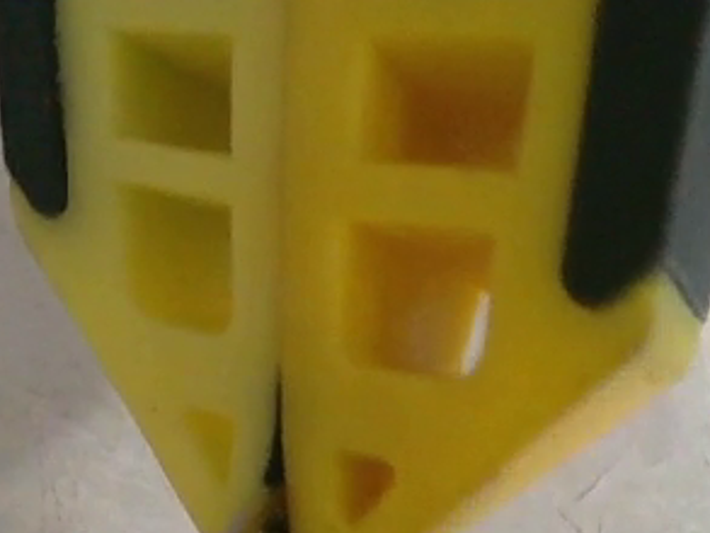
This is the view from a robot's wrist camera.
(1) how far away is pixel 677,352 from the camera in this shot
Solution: 2.4 inches.
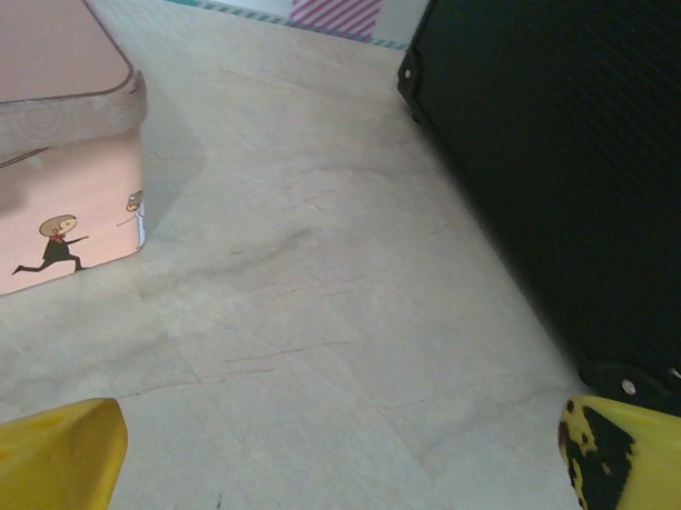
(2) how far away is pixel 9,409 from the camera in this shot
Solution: 5.8 inches.
